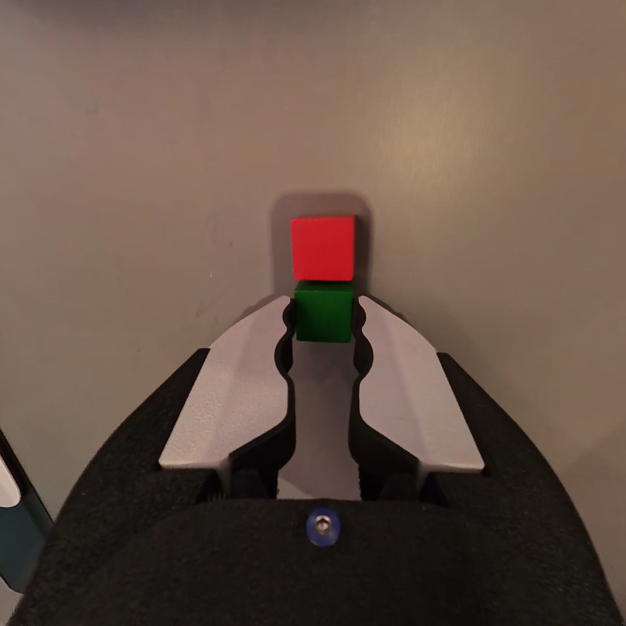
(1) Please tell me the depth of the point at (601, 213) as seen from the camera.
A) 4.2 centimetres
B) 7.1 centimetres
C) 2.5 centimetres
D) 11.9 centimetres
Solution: D) 11.9 centimetres
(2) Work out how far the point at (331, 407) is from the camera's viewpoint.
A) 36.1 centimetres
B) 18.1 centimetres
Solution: B) 18.1 centimetres
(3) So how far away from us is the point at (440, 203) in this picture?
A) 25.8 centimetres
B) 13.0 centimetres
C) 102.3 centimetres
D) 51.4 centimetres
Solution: B) 13.0 centimetres
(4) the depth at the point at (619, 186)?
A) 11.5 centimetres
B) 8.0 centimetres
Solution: A) 11.5 centimetres
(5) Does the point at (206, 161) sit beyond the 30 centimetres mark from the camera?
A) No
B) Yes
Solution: A) No
